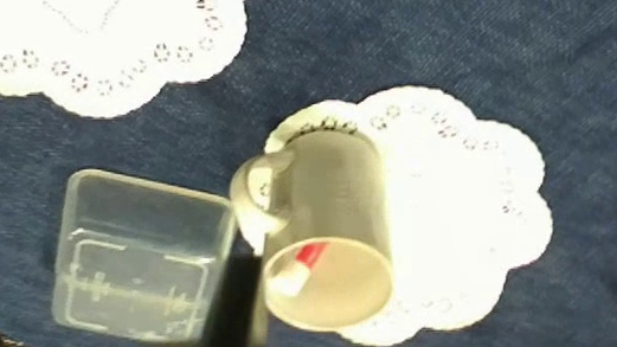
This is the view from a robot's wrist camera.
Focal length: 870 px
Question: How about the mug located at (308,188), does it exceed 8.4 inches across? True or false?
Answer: False

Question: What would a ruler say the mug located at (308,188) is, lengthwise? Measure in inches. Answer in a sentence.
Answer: The maximum extent of the mug located at (308,188) is roughly 5.4 inches.

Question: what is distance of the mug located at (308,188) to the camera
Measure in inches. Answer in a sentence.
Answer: From the look of it, the mug located at (308,188) is 22.4 inches from the camera.

